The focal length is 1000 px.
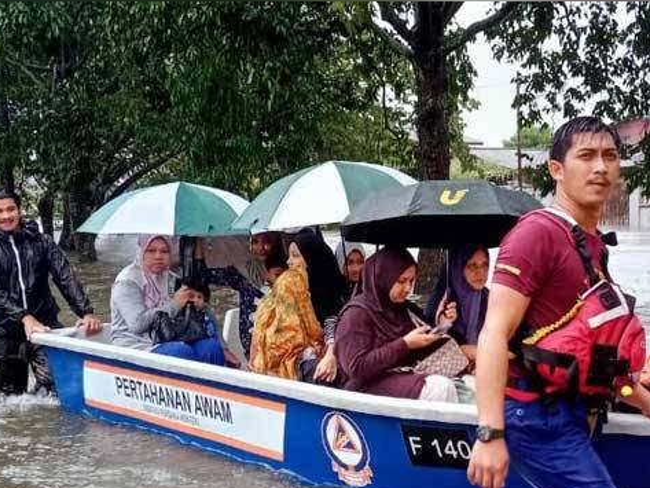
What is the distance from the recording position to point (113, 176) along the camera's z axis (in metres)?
19.9

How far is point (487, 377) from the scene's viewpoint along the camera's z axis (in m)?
2.88

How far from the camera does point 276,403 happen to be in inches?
202

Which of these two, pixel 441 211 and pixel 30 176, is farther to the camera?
pixel 30 176

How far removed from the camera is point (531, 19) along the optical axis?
12.9m

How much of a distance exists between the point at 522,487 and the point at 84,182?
15.1m

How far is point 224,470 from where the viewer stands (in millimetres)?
5670

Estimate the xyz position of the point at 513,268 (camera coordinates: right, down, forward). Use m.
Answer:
(0.55, 0.07, 2.90)

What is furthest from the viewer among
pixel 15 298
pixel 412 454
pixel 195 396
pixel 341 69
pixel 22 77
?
pixel 22 77

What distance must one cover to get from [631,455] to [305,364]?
2203mm

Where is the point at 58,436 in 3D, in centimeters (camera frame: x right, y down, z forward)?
(-176, 128, 675)

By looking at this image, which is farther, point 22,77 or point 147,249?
point 22,77

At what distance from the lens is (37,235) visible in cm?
736

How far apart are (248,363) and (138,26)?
4.73 metres

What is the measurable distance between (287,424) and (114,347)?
6.00ft

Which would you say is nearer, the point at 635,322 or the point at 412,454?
the point at 635,322

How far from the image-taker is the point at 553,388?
118 inches

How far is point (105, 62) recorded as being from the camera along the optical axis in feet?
50.2

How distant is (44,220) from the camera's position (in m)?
25.3

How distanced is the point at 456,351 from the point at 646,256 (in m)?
16.2

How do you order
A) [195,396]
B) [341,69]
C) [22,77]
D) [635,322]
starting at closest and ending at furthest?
1. [635,322]
2. [195,396]
3. [341,69]
4. [22,77]

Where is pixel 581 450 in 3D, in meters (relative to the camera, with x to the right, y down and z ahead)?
(0.81, 0.65, 3.07)

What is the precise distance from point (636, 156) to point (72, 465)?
33.4 feet
